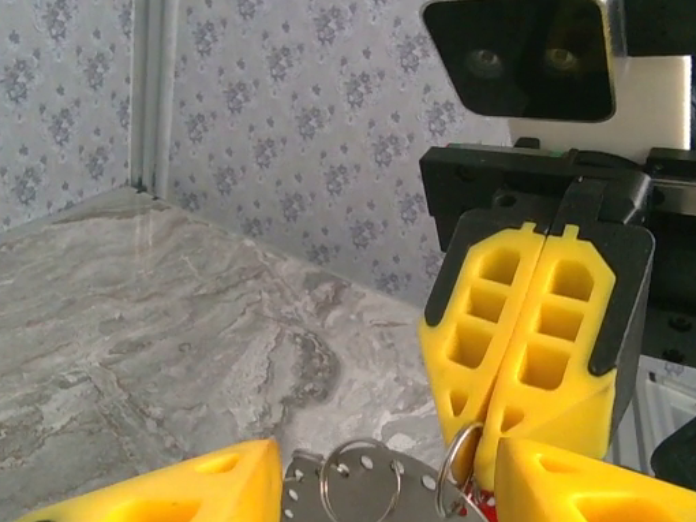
Q1. Tell me how far it is between the spot at pixel (669, 273) and the spot at pixel (367, 327). Report lengths in mm. Return JSON.
A1. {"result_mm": 504}

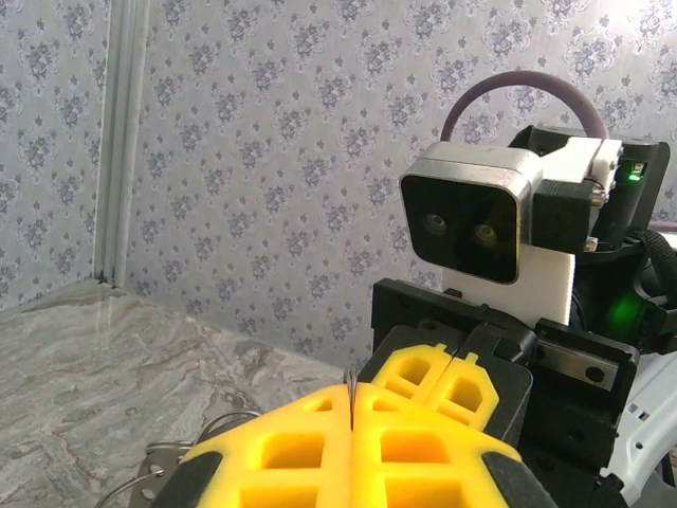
Q2. Tell me how far it is between the spot at pixel (109, 472) and the spot at pixel (16, 410). Report lengths in mm. Return JSON.
A2. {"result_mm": 142}

